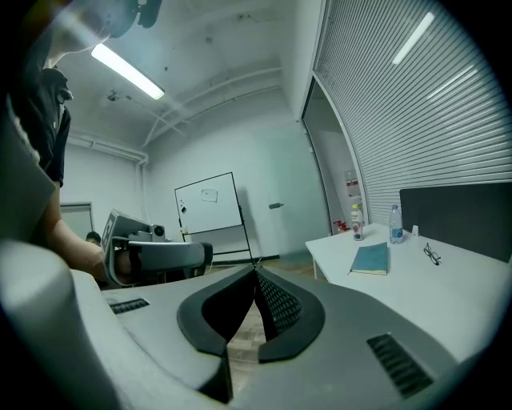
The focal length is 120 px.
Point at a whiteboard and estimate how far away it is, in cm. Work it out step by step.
Location: (209, 204)
Opposite edges: (203, 180), (212, 230)
Size in pixels = √((212 - 203)² + (230 - 180)²) = 51 px
Real size ≈ 86.8 cm
Depth = focal length · real size / size in pixels = 120 · 86.8 / 51 = 204.2 cm
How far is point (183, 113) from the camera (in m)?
2.03
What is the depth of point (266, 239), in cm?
216.9
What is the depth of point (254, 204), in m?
2.18
